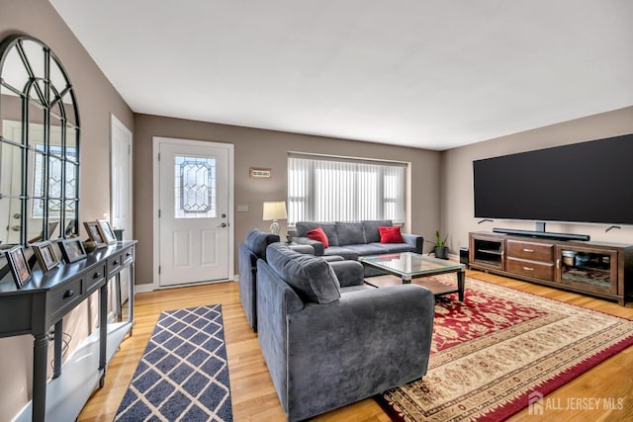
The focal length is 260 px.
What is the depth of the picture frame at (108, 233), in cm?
216.0
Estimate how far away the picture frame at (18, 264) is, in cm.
113.5
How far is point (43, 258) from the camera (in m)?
1.326
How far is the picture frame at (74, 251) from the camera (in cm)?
155.1
